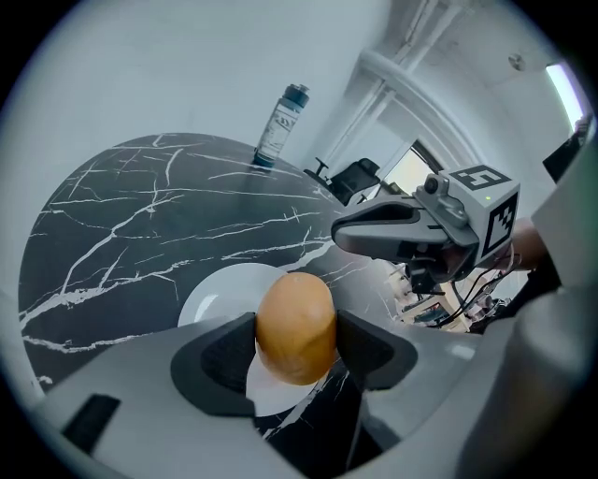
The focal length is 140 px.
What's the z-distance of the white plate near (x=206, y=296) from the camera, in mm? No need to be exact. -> 117
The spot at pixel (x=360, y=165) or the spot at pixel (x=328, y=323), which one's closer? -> spot at pixel (x=328, y=323)
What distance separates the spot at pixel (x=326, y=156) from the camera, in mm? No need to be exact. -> 1738
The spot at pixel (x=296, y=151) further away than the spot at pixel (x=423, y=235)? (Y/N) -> Y
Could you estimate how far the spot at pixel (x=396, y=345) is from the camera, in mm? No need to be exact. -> 40
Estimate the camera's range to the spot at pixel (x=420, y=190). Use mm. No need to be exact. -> 130
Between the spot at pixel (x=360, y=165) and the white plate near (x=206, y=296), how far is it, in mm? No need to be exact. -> 2098
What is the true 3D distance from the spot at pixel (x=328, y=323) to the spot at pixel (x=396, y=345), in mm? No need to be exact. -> 42
